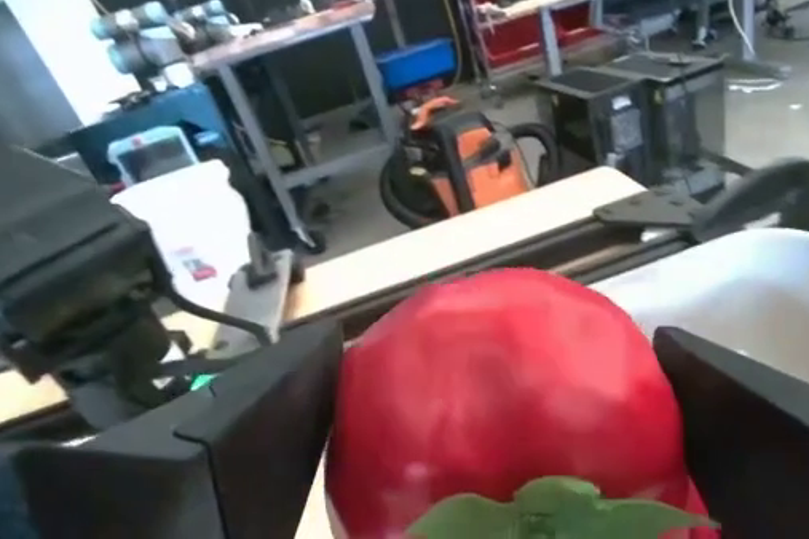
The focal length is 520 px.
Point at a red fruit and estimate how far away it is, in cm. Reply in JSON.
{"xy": [511, 396], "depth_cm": 7.9}
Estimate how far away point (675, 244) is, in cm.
32.6
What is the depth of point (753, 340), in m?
0.220
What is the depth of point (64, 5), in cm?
379.1
